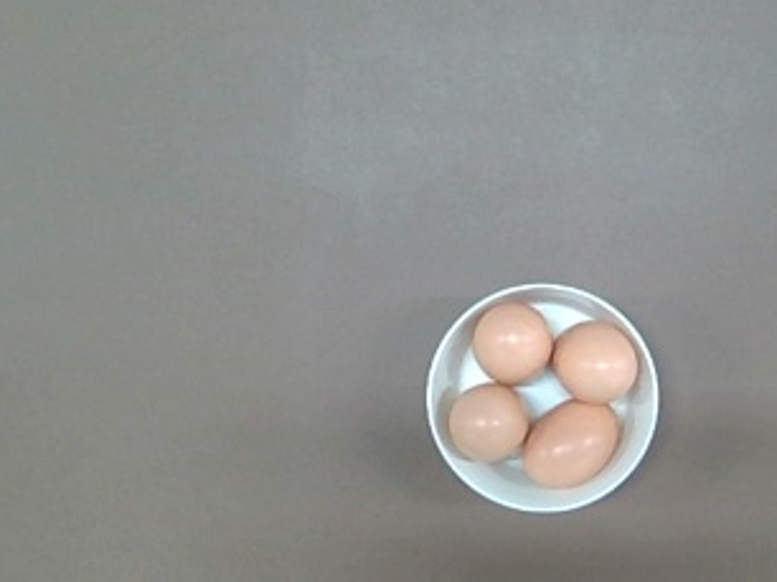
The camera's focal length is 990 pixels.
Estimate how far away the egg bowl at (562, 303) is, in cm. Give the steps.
Real size: about 12.0 cm
Edge pixels: (427, 399), (658, 399)
Apparent size = 658 - 427 = 231 px
Depth = focal length * real size / apparent size = 990 * 12.0 / 231 = 51.4 cm
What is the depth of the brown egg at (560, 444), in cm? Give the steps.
Real size: about 4.6 cm
Edge pixels: (526, 444), (615, 444)
Apparent size = 615 - 526 = 89 px
Depth = focal length * real size / apparent size = 990 * 4.6 / 89 = 51.2 cm
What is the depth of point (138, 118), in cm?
54.4
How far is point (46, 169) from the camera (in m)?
0.55
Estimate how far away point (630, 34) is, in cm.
52.3
